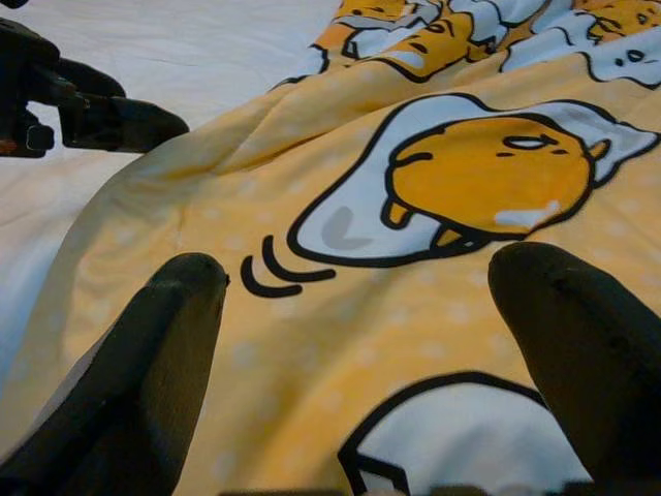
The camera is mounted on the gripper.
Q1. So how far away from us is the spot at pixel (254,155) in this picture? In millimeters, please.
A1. 278

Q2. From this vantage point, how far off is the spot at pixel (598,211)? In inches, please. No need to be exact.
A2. 10

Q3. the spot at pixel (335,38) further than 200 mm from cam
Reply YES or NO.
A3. YES

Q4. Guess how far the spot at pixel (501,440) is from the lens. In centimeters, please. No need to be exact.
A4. 18

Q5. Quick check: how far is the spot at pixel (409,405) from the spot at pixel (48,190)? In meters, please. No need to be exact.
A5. 0.35

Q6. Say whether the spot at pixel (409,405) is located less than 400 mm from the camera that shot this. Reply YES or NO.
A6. YES

